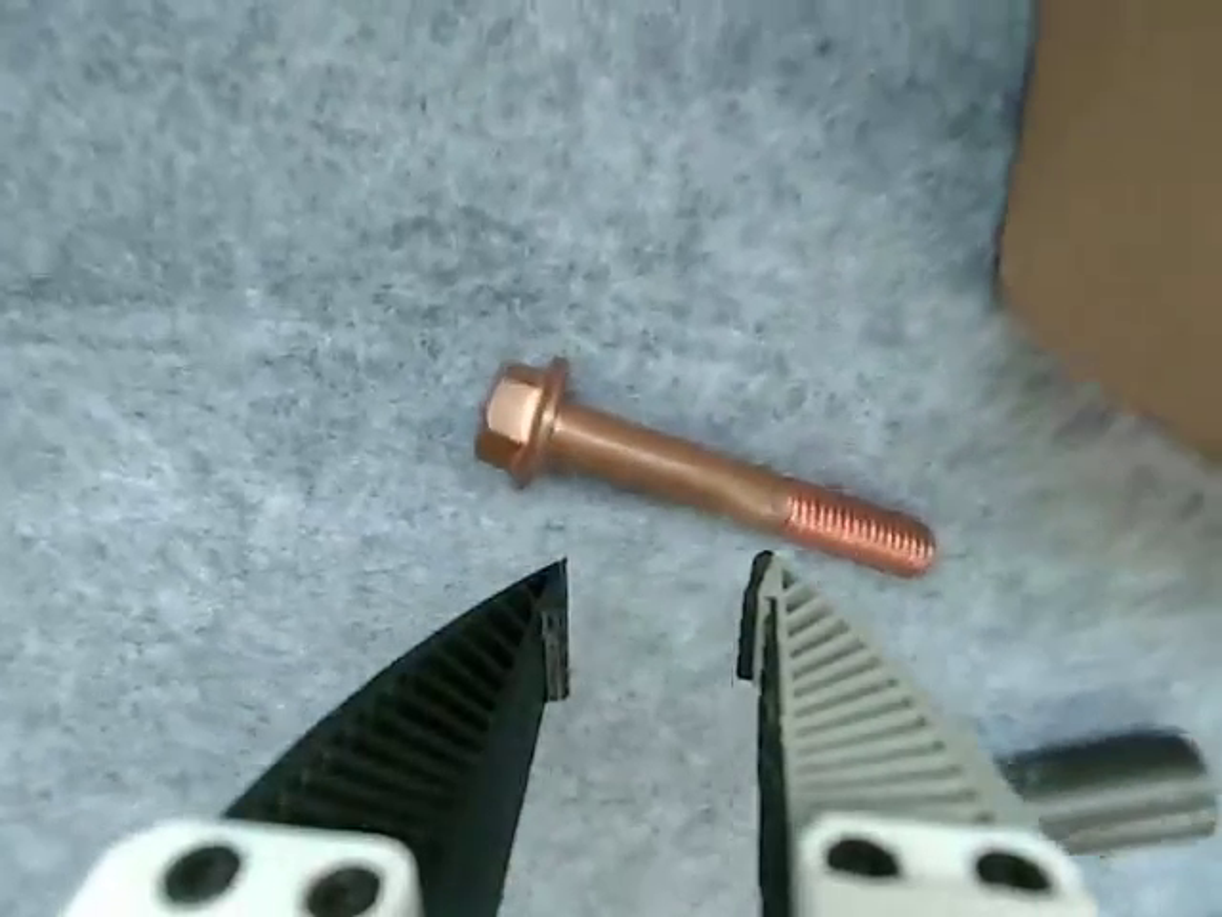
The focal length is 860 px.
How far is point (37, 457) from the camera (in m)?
0.138
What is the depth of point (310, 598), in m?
0.149
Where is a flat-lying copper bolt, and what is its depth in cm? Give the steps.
Location: (697, 469)
Endpoints: (484, 408), (861, 498)
Apparent size = sqrt((861 - 484)^2 + (498 - 408)^2) = 388 px
Physical size: about 6.0 cm
Distance = focal length * physical size / apparent size = 860 * 6.0 / 388 = 13.3 cm
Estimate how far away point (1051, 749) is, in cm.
15.5
